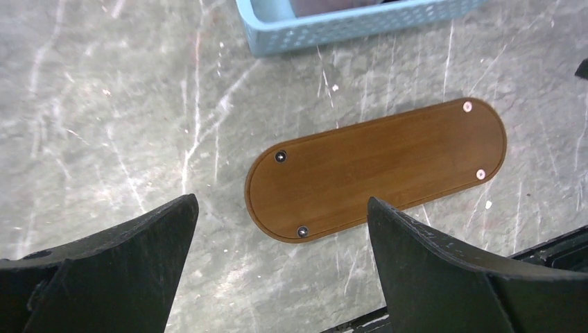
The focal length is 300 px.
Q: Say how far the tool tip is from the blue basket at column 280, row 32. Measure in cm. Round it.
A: 17 cm, roughly.
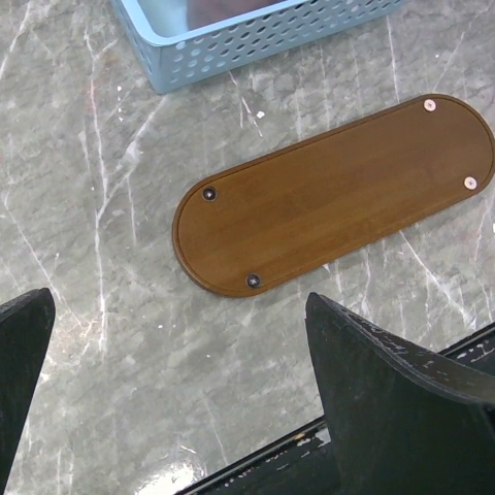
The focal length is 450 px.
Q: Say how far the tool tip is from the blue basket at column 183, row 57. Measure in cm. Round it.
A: 26 cm, roughly.
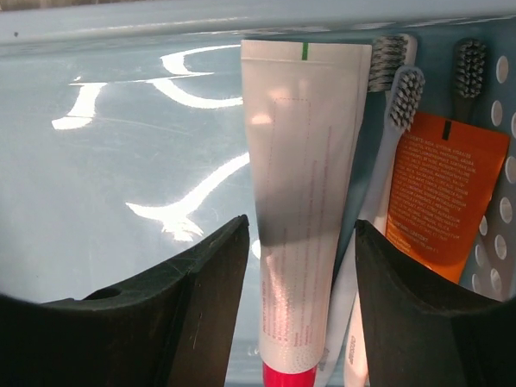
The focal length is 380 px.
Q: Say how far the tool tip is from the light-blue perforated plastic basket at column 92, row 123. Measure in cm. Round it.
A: 10 cm, roughly.
